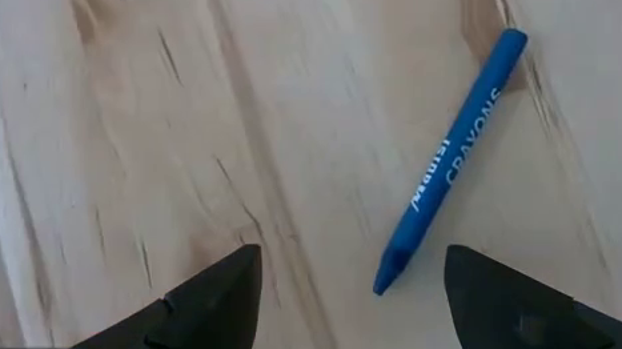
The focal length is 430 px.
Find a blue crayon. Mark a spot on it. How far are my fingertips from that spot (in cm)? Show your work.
Where the fingertips would meet: pixel (362, 267), depth ≈ 11.0 cm
Blue crayon: pixel (454, 149), depth ≈ 12.5 cm
Ahead = object depth - fingertip depth = 12.5 - 11.0 = 1.5 cm
Right of the fingertips ≈ 2.8 cm
Down from the fingertips ≈ -3.1 cm
Distance = sqrt(ahead^2 + right^2 + down^2) = sqrt(1.5^2 + 2.8^2 + (-3.1)^2) = 4.4 cm
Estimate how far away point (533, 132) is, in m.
0.131
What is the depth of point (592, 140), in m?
0.129
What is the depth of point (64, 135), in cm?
14.1
